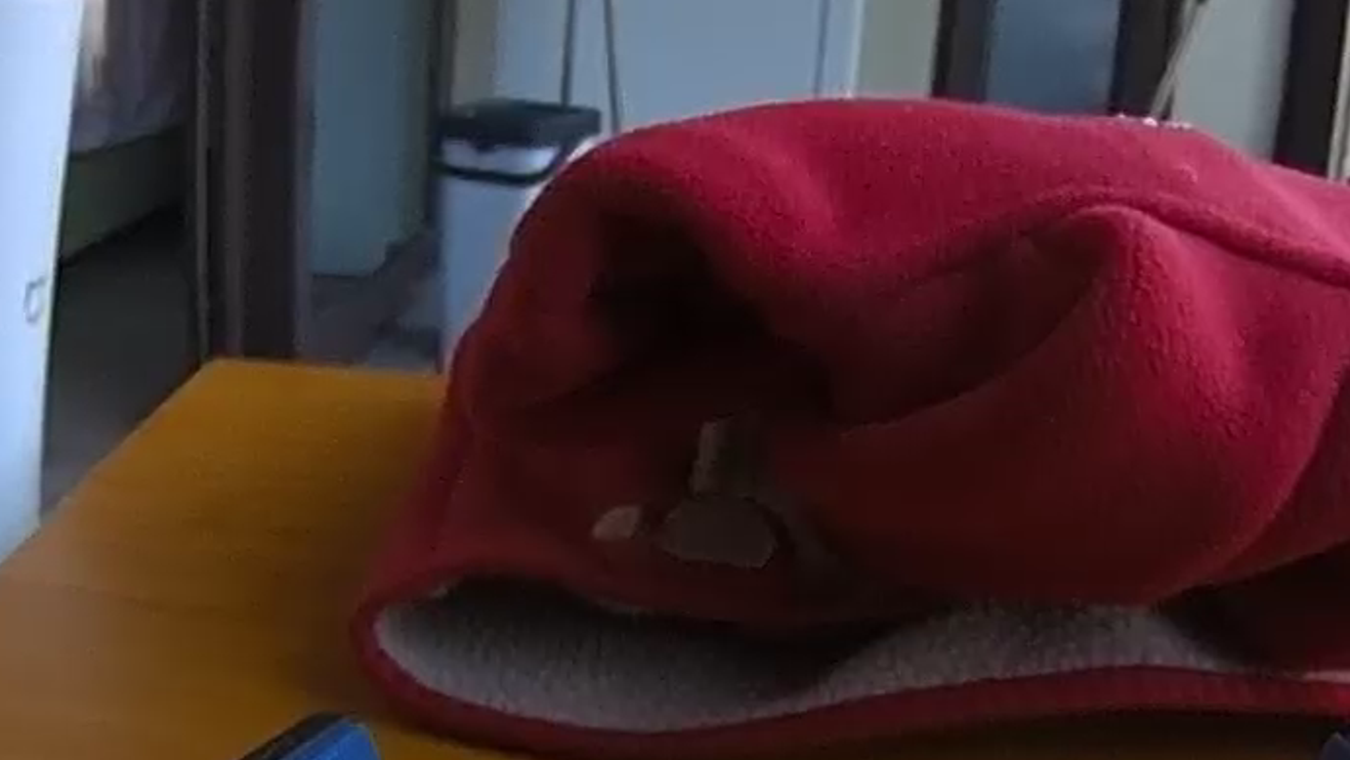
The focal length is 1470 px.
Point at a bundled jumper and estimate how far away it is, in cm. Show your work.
Pixel: (843, 421)
Edges: (1049, 118), (1070, 710)
Size in pixels = sqrt((1070 - 1049)^2 + (710 - 118)^2) = 592 px
Physical size ≈ 12.0 cm
Distance from the camera = focal length * physical size / size in pixels = 1470 * 12.0 / 592 = 29.8 cm
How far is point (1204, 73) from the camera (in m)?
2.514
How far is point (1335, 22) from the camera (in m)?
2.430
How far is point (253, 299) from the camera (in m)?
1.602
